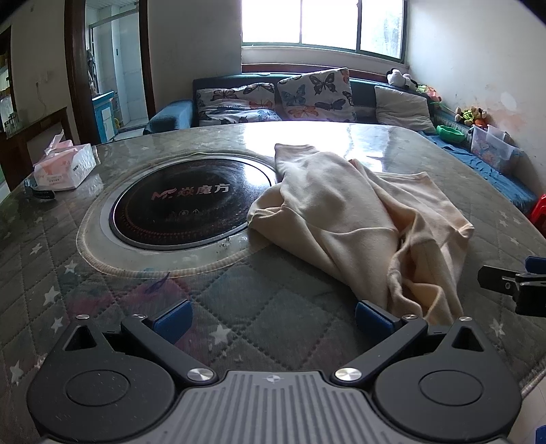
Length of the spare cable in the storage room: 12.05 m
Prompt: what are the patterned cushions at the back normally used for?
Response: They're normally used for leaning on or resting against comfortably.

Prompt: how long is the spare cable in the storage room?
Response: 12.05 m

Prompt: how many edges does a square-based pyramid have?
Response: 8 edges

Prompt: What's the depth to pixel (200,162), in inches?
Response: roughly 16.4 inches

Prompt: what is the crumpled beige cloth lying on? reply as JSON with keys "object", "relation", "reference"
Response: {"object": "crumpled beige cloth", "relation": "on", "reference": "grey star-patterned surface"}

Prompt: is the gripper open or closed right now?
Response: The gripper is open, with a gap between its two black fingers.

